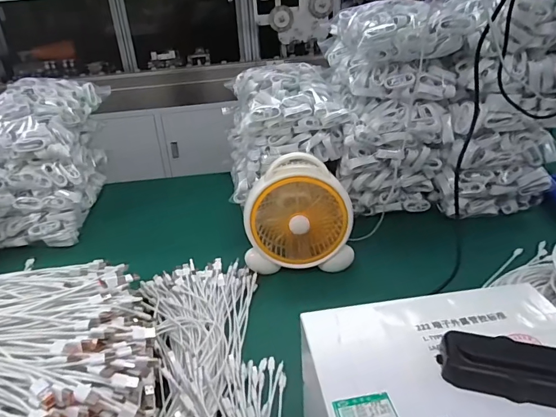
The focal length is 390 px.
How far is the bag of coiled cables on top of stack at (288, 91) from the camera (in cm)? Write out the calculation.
Edges: (236, 110), (347, 111)
Real size ≈ 27.6 cm
Apparent size = √((347 - 236)² + (111 - 110)²) = 111 px
Depth = focal length · real size / apparent size = 390 · 27.6 / 111 = 97.0 cm
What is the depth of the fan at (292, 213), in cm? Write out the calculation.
Edges: (298, 152), (298, 269)
Real size ≈ 24.2 cm
Apparent size = 269 - 152 = 117 px
Depth = focal length · real size / apparent size = 390 · 24.2 / 117 = 80.7 cm
